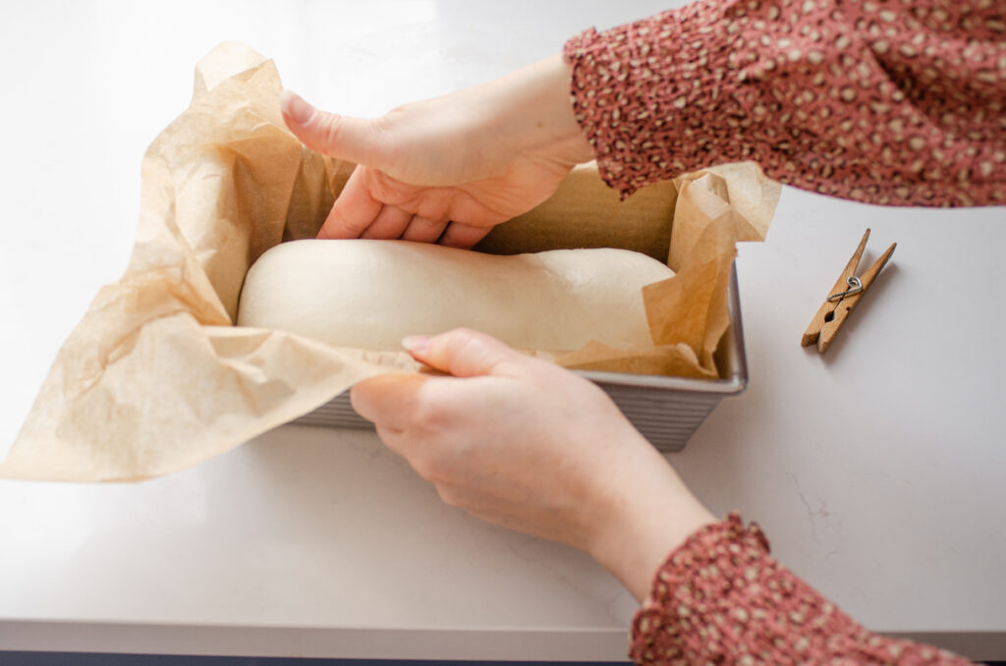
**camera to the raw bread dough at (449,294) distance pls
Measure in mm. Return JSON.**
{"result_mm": 516}

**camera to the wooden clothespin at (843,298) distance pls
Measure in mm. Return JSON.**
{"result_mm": 558}

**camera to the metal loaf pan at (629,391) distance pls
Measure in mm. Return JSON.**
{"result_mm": 445}

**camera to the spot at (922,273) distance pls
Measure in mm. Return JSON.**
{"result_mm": 590}

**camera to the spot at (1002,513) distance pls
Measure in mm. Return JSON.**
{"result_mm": 500}

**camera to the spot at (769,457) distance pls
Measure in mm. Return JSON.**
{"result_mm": 509}

